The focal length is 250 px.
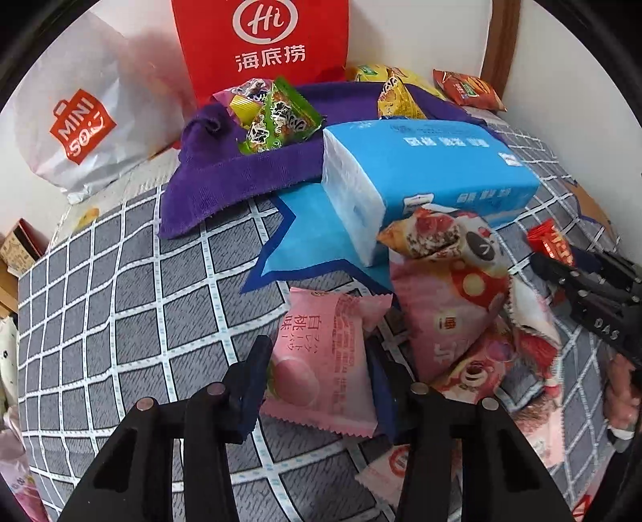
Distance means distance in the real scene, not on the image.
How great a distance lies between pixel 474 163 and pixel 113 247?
288 mm

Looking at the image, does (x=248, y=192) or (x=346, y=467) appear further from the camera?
(x=248, y=192)

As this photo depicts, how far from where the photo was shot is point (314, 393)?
0.092 m

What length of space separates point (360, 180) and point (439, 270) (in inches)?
2.33

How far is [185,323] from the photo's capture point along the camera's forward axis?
0.132 m

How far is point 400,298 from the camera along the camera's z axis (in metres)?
0.118

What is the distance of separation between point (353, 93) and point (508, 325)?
0.354m

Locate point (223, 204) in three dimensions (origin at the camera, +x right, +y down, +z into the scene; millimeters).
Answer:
(-64, -51, 154)

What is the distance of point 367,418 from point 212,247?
0.141m

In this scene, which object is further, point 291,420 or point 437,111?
point 437,111

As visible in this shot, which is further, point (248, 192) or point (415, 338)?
point (248, 192)

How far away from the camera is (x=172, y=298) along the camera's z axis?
0.465ft

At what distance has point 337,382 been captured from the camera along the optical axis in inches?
3.66

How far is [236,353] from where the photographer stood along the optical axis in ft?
0.403

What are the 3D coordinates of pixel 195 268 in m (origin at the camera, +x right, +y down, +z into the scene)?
(-0.082, -0.008, 0.152)

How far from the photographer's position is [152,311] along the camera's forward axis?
13.7cm

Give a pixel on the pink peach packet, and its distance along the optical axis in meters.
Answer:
(321, 361), 0.096 meters

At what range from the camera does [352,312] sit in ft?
0.356
